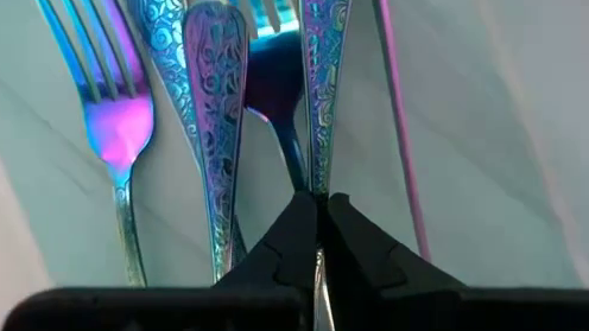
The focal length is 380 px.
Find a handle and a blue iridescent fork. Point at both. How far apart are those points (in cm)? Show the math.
Handle: at (214, 26), depth ≈ 10.7 cm
Blue iridescent fork: at (112, 82), depth ≈ 12.4 cm
Difference in the image plane ≈ 3.9 cm
Depth difference = 12.4 - 10.7 = 1.7 cm
Distance = √(difference in the image plane² + depth difference²) = √(3.9² + 1.7²) = 4.3 cm
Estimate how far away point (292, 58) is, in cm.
11.1
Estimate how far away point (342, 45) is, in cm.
10.8
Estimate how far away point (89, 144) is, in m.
0.126
